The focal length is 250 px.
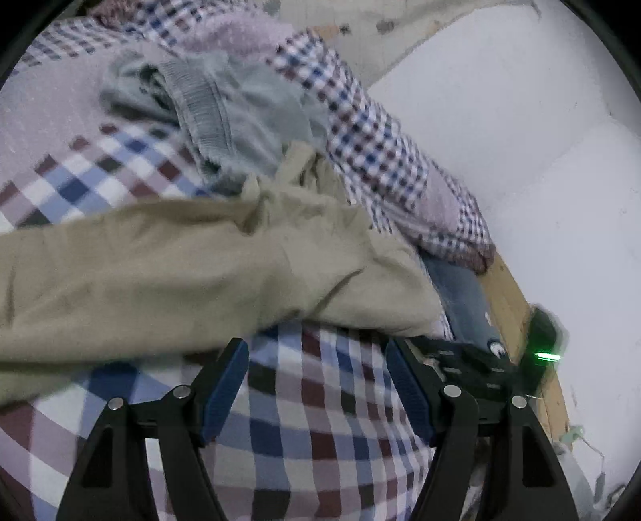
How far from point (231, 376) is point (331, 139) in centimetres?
69.9

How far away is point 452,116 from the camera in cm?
92.1

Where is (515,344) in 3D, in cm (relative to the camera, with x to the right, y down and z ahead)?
(93.9, 31.7, 84.1)

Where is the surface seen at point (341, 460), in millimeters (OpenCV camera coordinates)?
(22, 156, 166)

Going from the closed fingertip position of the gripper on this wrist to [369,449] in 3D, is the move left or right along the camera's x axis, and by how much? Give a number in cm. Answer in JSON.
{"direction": "right", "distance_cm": 5.3}

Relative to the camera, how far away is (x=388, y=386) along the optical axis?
0.28 m

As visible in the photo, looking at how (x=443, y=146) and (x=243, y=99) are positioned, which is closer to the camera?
(x=243, y=99)

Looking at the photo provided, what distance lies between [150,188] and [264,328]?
0.532 ft

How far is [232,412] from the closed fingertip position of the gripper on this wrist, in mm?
74

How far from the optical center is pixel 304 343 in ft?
0.74

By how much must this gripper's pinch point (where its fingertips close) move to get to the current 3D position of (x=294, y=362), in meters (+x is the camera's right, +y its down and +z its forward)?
(-0.018, 0.039, 0.073)

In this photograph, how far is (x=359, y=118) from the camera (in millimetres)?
587

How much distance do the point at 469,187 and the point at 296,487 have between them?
63.22 inches

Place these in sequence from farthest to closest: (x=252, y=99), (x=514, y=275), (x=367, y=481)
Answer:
(x=514, y=275)
(x=252, y=99)
(x=367, y=481)

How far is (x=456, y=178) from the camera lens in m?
1.19

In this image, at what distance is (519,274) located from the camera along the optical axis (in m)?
0.98

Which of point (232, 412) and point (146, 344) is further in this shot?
point (232, 412)

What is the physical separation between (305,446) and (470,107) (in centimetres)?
147.5

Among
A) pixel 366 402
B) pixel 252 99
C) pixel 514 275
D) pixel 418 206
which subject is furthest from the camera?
pixel 514 275

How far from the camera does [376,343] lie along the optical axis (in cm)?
31.5

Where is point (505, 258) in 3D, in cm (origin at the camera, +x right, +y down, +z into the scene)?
(107.2, -10.4, 109.0)

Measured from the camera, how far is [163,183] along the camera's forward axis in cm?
18.9

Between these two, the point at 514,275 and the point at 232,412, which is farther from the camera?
the point at 514,275

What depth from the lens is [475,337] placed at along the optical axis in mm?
778

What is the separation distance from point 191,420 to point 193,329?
84 mm

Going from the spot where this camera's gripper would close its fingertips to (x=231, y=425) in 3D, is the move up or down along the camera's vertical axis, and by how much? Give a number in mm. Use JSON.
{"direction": "down", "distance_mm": 58}

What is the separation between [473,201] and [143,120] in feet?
4.35
